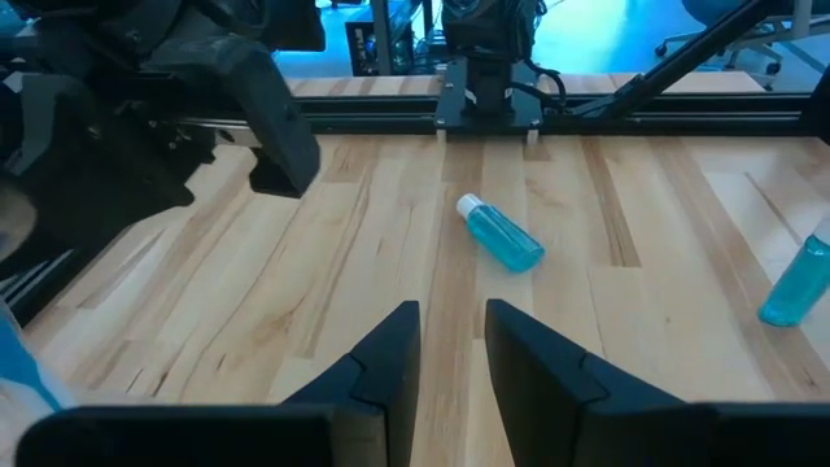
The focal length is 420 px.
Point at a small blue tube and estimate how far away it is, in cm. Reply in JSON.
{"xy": [502, 238], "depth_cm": 34.4}
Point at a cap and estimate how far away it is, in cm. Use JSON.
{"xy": [468, 203], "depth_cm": 38.1}
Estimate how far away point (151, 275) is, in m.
0.37
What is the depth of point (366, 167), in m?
0.47
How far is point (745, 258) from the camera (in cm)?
33.2
